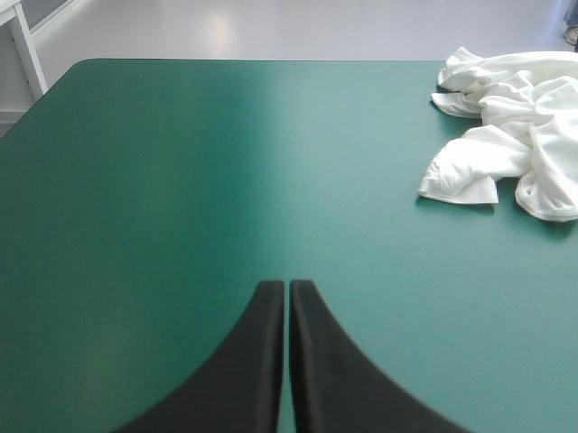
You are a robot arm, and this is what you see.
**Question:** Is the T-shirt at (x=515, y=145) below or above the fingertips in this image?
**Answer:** above

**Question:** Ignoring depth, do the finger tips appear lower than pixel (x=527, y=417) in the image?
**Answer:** no

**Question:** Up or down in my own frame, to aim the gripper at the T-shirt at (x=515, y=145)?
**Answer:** down

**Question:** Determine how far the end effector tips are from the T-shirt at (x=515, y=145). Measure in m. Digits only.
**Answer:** 0.429

